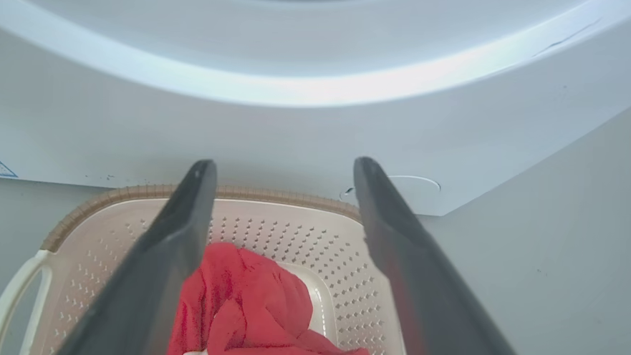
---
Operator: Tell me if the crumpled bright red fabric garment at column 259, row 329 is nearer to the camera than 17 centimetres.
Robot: No.
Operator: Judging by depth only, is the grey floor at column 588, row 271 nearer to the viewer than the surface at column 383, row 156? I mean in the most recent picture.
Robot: No.
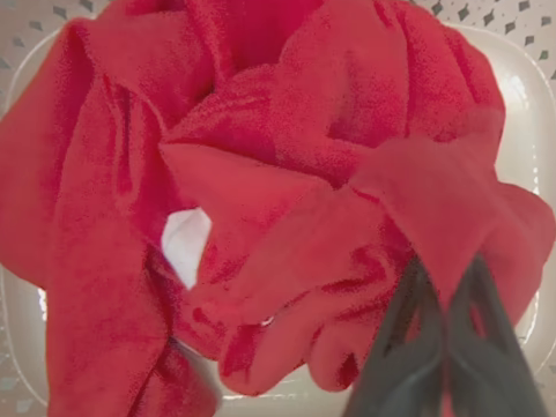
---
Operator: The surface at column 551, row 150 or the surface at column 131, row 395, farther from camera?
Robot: The surface at column 551, row 150.
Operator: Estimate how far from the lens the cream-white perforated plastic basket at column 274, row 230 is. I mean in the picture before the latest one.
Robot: 36.2 centimetres.
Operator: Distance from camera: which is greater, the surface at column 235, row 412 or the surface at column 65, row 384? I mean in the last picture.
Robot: The surface at column 235, row 412.
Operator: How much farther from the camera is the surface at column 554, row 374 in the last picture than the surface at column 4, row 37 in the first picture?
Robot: 5.6 centimetres.
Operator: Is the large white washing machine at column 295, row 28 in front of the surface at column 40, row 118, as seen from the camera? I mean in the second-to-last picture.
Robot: Yes.
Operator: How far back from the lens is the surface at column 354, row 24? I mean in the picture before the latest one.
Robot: 22.3 centimetres.
